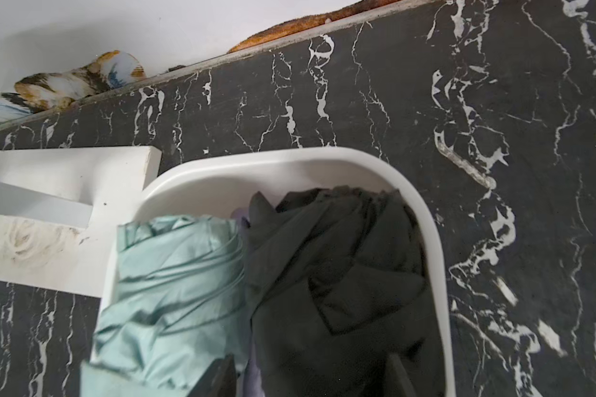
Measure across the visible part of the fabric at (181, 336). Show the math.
Actual size ≈ 6.5 cm
Endpoints: (99, 315), (247, 354)
Size in the image = √((247 - 99)² + (354 - 315)²) = 153 px
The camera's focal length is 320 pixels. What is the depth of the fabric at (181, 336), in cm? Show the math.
Depth = focal length · actual size / size in the image = 320 · 6.5 / 153 = 13.6 cm
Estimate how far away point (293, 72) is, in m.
0.34
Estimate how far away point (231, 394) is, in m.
0.08
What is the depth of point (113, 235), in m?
0.33
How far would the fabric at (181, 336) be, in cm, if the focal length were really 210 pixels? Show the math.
Depth = focal length · actual size / size in the image = 210 · 6.5 / 153 = 8.9 cm
